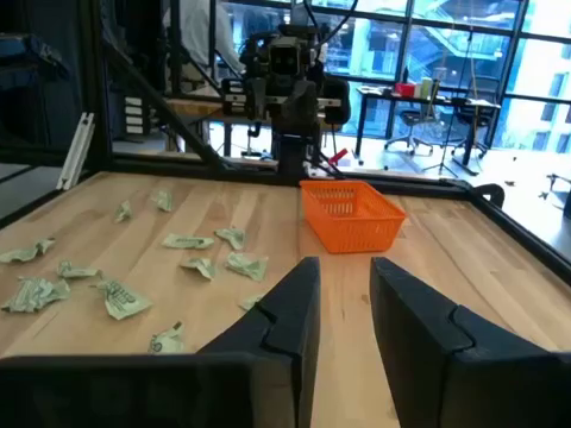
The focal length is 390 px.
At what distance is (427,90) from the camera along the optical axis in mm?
3618

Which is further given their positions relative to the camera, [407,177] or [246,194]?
[407,177]

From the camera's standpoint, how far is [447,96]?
387.7cm

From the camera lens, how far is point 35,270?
0.43 metres

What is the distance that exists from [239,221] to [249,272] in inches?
5.91

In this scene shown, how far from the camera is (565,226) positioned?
2915mm

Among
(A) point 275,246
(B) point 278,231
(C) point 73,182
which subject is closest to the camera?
(A) point 275,246

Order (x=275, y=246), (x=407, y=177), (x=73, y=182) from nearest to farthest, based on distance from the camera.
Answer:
(x=275, y=246) < (x=73, y=182) < (x=407, y=177)

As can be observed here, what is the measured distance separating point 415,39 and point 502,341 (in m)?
4.28

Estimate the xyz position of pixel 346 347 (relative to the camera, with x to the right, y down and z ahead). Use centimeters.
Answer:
(5.5, 11.9, 34.4)

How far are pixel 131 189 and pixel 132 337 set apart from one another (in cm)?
38.8

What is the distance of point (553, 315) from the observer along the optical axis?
405mm

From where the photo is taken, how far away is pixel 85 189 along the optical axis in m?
0.66

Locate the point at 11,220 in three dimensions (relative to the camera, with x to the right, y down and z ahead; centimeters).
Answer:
(-35.8, 0.8, 53.6)

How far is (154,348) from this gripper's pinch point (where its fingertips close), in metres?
0.25

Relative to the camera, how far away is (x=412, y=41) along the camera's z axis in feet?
12.35

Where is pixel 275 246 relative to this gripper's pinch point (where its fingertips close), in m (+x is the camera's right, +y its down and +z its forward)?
(-0.032, 0.025, 0.410)

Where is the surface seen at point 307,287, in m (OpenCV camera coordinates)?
(0.005, 0.016, 0.086)

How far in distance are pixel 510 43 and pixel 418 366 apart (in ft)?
15.06

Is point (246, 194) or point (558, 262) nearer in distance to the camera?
point (558, 262)

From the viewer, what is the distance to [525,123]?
3900 millimetres

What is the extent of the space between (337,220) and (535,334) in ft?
0.80

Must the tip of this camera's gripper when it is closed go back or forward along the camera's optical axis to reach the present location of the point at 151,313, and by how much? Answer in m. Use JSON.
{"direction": "forward", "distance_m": 0.267}

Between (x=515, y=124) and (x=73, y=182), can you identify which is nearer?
(x=73, y=182)

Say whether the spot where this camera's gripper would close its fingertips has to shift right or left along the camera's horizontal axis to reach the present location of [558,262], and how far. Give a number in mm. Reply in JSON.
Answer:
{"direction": "right", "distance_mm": 353}

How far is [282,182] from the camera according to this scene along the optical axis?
75.6 cm

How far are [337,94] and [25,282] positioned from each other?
1.455 ft
